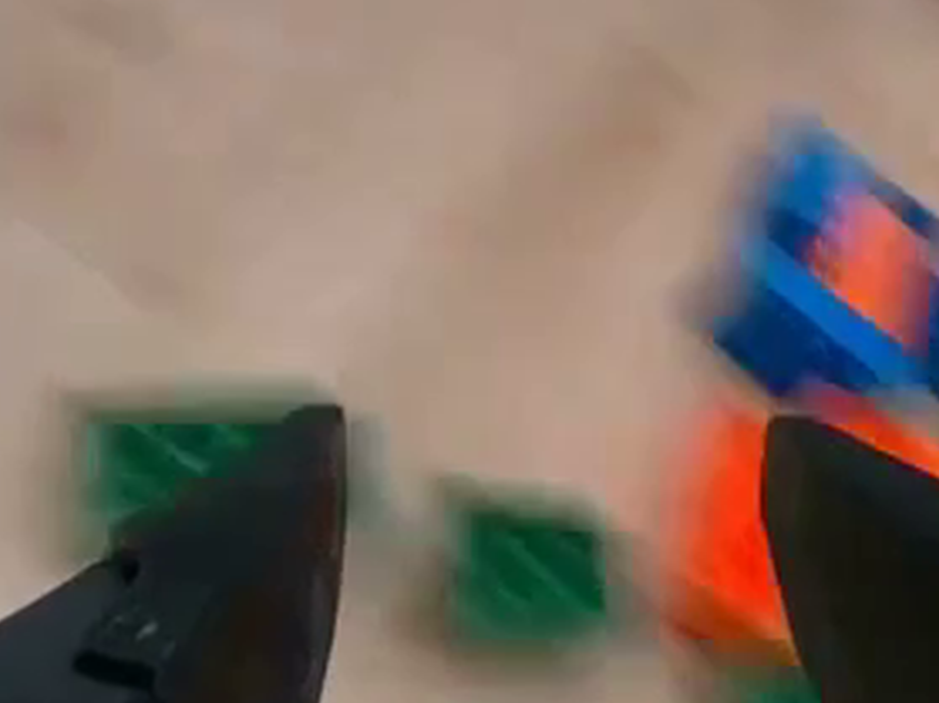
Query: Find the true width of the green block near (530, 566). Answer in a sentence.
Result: The estimated width of the green block near (530, 566) is 0.038 meters.
